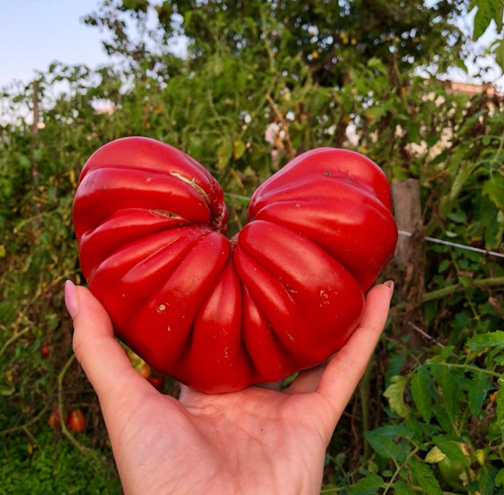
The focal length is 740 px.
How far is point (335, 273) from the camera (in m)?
0.76
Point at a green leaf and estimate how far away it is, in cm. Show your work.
Position in the image: (422, 392)
Edges: (419, 367), (426, 422)
Apparent size = √((426 − 419)² + (422 − 367)²) = 55 px
Physical size ≈ 6.0 cm
Depth = focal length × physical size ÷ apparent size = 740 × 6.0 ÷ 55 = 80.7 cm
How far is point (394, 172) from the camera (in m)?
1.19
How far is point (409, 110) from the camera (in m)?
1.16
